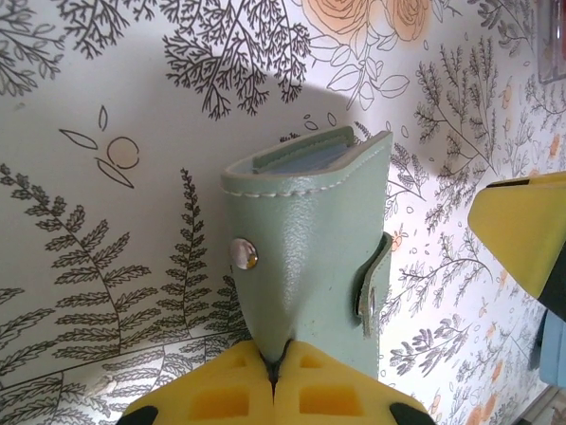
> Please give the three-axis offset from the jaws to the round metal stud at (242, 251). Tell me briefly.
1cm left, 3cm up and 0cm back to get there.
